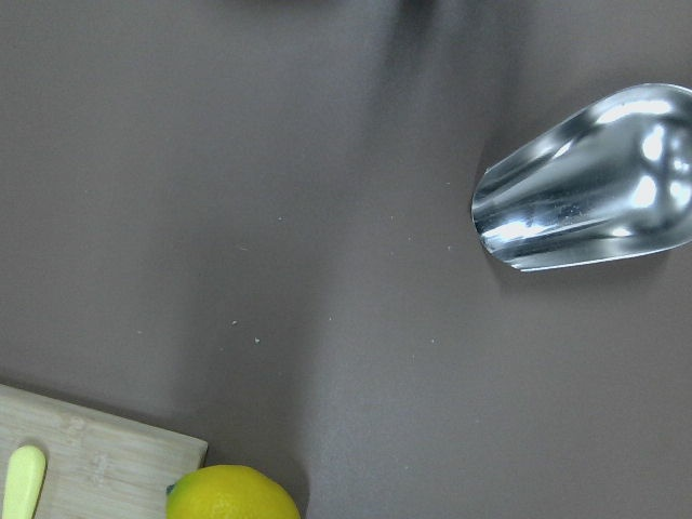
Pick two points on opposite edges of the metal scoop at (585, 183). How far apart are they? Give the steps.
Real size: about 9.2 cm
Endpoints: (575, 113), (597, 261)
Size in the image = sqrt((597 - 575)^2 + (261 - 113)^2) = 150 px
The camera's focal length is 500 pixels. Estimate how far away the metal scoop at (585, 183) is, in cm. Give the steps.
Depth = focal length * real size / size in the image = 500 * 9.2 / 150 = 30.7 cm
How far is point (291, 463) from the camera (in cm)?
34.1
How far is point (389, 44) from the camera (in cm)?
33.5
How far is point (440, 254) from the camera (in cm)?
33.8
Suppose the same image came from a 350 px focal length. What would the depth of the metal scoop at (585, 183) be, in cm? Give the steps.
Depth = focal length * real size / size in the image = 350 * 9.2 / 150 = 21.5 cm
